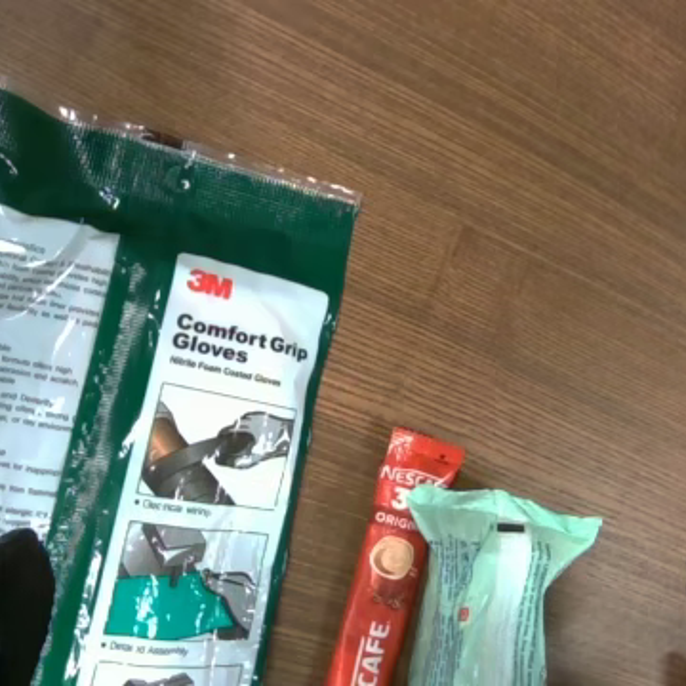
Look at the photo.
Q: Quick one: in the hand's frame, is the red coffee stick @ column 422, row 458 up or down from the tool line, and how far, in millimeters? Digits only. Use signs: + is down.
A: 80
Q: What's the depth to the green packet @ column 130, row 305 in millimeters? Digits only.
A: 212
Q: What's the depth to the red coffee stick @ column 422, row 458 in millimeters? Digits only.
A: 252
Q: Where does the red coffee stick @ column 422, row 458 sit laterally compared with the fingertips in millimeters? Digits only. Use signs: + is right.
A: 19
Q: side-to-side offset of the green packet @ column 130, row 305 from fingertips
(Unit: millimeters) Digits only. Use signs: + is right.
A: -84
